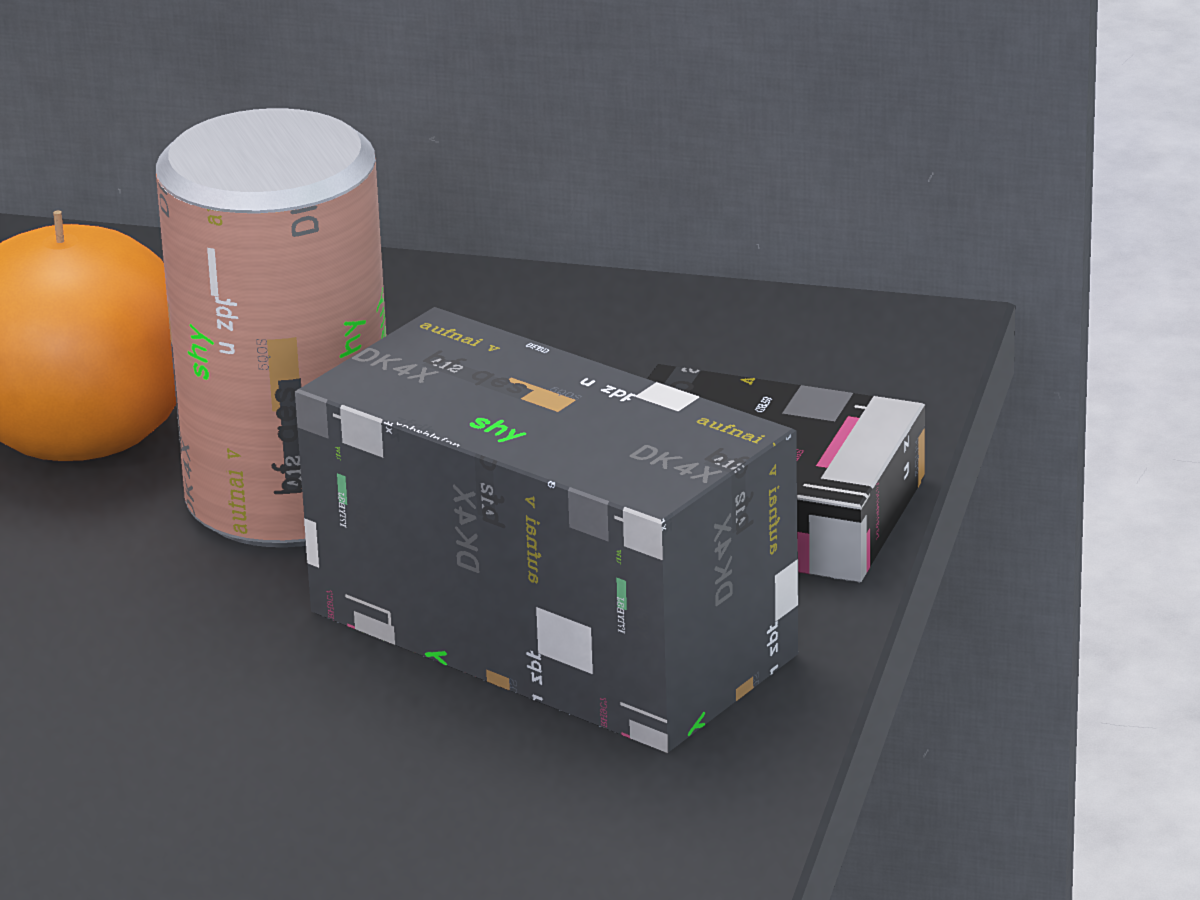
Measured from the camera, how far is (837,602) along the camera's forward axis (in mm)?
1311

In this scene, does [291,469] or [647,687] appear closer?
[647,687]

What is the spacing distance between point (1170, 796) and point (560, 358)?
4.515 feet

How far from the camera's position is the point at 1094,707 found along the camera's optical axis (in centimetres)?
268.4

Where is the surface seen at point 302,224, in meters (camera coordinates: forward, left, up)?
(1.292, 0.088, 0.067)

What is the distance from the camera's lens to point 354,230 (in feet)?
4.283

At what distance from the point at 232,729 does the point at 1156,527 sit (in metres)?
1.678

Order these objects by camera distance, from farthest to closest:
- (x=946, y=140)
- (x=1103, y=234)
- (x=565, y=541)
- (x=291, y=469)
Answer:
1. (x=1103, y=234)
2. (x=946, y=140)
3. (x=291, y=469)
4. (x=565, y=541)

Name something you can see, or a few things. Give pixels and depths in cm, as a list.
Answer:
- can (263, 300): 130.1 cm

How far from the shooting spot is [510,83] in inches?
62.45

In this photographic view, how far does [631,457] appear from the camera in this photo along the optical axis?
123.5 cm

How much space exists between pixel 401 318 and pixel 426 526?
0.224 meters

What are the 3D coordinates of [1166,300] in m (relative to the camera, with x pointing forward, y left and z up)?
(3.147, -0.408, 0.108)

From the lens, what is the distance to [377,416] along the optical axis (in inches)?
49.62

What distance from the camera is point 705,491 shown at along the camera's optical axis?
3.996 feet

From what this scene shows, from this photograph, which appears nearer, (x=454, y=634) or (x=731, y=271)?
(x=454, y=634)

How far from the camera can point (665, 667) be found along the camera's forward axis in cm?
122.7

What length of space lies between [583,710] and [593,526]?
6.4 centimetres
